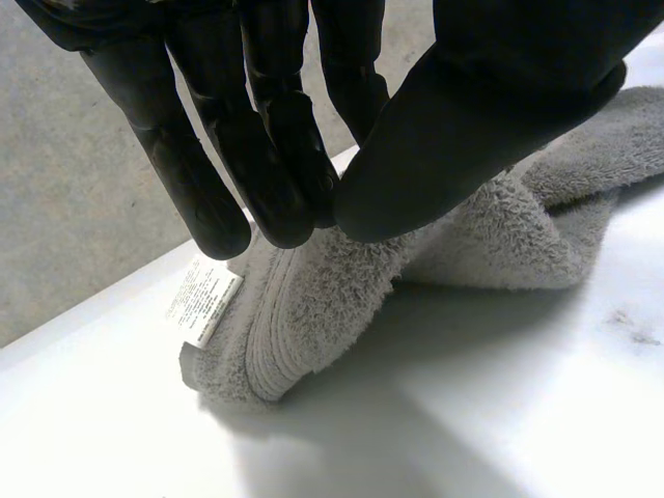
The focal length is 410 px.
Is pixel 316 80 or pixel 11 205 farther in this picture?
pixel 316 80

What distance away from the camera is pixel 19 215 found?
622mm

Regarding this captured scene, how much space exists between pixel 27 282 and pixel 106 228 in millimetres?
144

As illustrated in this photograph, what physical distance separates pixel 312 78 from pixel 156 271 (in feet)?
1.496

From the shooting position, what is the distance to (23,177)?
616mm

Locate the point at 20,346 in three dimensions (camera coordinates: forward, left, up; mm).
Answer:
(608, 471, -141)

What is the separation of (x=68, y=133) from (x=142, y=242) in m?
0.201

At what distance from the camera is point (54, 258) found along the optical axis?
0.654 meters

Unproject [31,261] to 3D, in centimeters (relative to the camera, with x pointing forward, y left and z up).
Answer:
(64.1, 47.9, -1.5)

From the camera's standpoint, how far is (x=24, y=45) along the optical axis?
0.586 meters

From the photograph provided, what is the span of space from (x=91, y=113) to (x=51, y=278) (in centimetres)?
27.4

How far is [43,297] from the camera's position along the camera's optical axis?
25.87 inches

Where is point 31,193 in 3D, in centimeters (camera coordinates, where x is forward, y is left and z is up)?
(62.4, 46.6, 9.1)

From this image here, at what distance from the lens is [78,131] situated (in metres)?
0.633

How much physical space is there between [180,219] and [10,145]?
26.1 centimetres

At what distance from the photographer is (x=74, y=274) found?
2.199 feet

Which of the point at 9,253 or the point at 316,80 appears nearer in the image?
the point at 9,253

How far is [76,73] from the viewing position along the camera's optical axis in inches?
24.31

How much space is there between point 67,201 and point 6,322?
0.215 metres

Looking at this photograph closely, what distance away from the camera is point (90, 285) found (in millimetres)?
683

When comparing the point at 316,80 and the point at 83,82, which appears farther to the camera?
the point at 316,80
